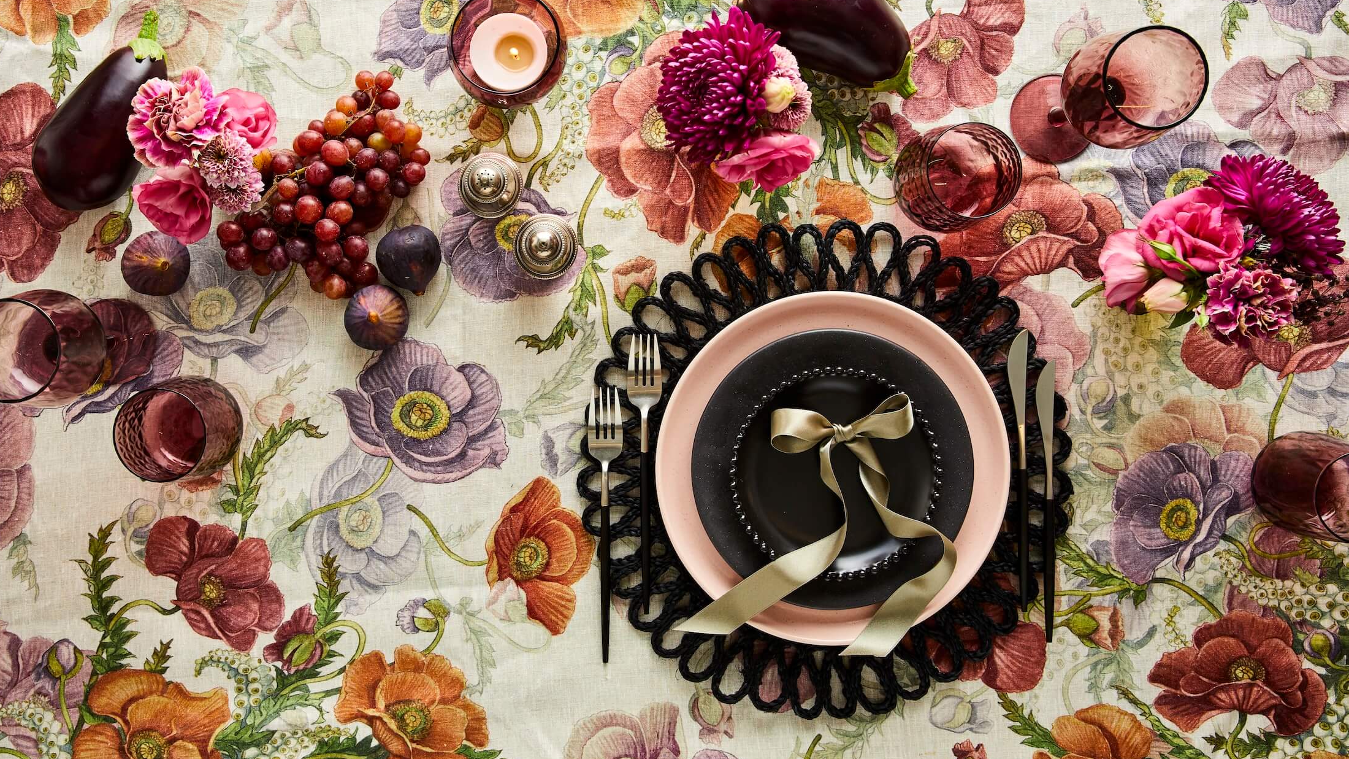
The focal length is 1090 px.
If I'm looking through this camera, how far away is the ribbon bow?
A. 826 millimetres
B. 342 millimetres
C. 532 millimetres
D. 220 millimetres
A
If I'm looking through this camera, how far away is the black plate @ 791,485?
A. 2474 millimetres
B. 850 millimetres
C. 1450 millimetres
B
If I'm looking through this camera, how far away is point 1234,216?
A. 769 millimetres
B. 1576 millimetres
A
If I'm looking through this camera, how far away is the fork @ 603,453?
A. 859 millimetres
B. 548 millimetres
C. 1344 millimetres
D. 2104 millimetres
A
If I'm looking through this camera, how far away is the black woven placemat?
A. 468 millimetres
B. 874 millimetres
C. 1632 millimetres
D. 251 millimetres
B
If I'm looking through this camera, how far away is the pink dinner plate @ 798,323?
A. 550 millimetres
B. 1332 millimetres
C. 855 millimetres
D. 353 millimetres
C
